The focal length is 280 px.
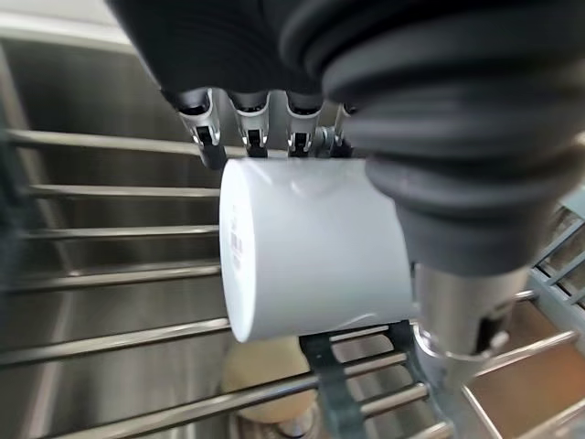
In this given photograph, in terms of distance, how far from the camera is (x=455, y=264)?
0.067 m

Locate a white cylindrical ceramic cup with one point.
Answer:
(311, 247)

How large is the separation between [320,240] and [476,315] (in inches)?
2.50

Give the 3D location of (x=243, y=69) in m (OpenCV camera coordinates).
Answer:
(-0.015, -0.045, 0.078)

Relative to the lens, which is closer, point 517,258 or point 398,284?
point 517,258

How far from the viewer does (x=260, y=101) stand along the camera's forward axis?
119 mm

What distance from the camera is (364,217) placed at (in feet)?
0.436

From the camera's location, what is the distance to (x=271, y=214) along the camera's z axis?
124mm

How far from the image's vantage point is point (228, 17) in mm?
62

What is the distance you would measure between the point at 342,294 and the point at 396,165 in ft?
0.254

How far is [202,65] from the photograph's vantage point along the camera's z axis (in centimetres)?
7.5

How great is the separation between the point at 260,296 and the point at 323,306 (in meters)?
0.029

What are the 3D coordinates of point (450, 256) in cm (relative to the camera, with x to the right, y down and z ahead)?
(3.6, 0.5, 6.7)

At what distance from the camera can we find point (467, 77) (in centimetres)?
4.9

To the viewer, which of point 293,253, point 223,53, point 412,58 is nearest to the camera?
point 412,58

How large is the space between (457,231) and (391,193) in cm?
1.7

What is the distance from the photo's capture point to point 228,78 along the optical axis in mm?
81

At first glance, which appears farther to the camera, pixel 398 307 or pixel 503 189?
pixel 398 307
